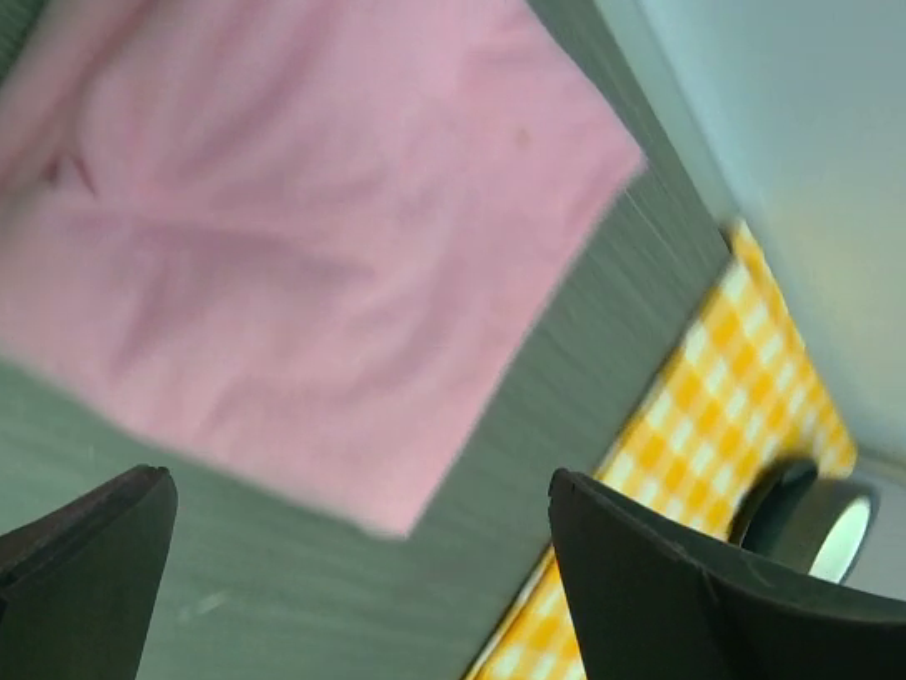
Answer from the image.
How long is a straight line from the fingertips to the pink cloth at pixel (278, 229) (centimetres)? No need to be exact. Answer: approx. 14 centimeters
